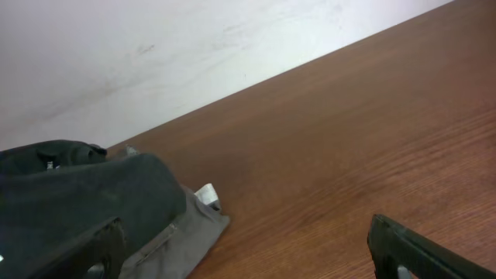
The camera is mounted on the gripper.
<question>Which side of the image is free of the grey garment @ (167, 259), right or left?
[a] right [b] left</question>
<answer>a</answer>
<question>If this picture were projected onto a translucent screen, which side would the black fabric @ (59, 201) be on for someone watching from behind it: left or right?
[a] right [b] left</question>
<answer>a</answer>
